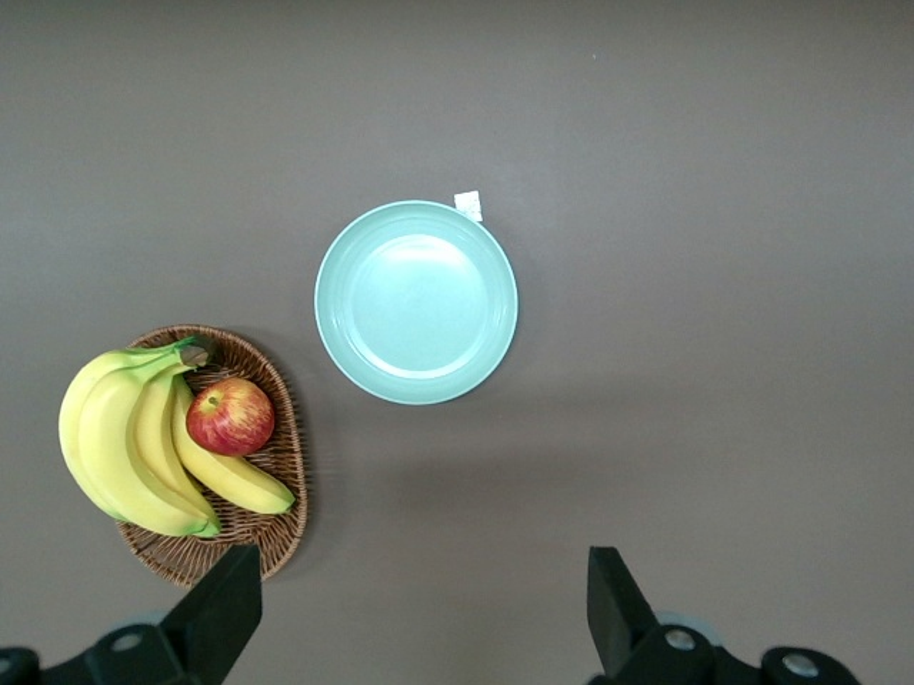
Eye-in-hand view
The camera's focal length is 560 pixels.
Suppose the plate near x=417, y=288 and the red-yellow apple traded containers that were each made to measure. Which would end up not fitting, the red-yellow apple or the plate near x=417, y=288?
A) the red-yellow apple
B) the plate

B)

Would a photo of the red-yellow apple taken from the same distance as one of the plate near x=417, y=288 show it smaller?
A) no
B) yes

B)

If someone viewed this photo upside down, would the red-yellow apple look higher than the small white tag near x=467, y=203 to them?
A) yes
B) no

A)

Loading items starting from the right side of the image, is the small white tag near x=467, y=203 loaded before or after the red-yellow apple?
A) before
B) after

A)

